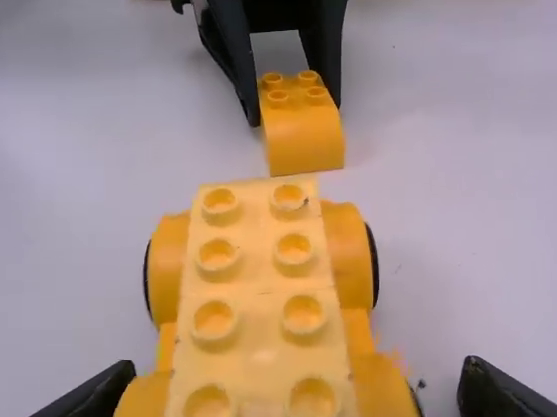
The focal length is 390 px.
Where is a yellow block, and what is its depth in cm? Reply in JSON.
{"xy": [261, 401], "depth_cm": 6.3}
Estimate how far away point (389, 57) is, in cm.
24.6
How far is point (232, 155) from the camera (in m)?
0.178
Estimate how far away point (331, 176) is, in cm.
16.7
